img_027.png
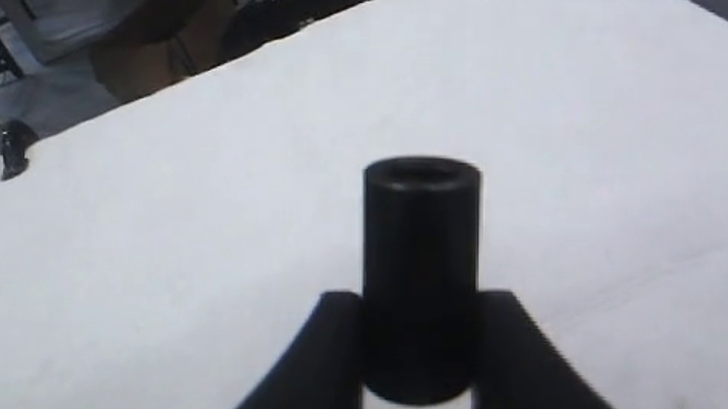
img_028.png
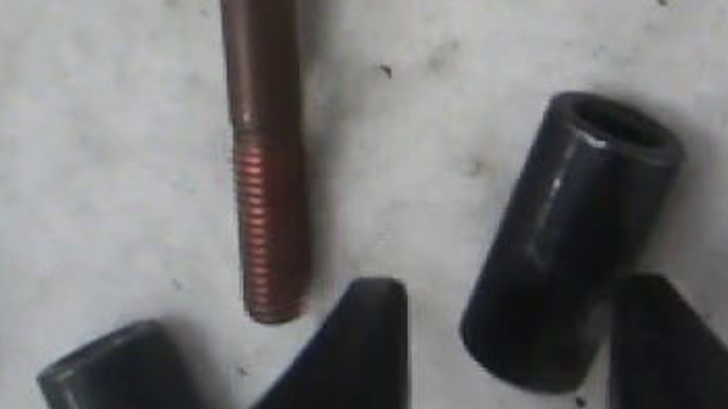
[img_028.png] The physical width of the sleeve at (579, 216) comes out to 1.7 centimetres.
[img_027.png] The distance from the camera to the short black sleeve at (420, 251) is 10.4 centimetres.
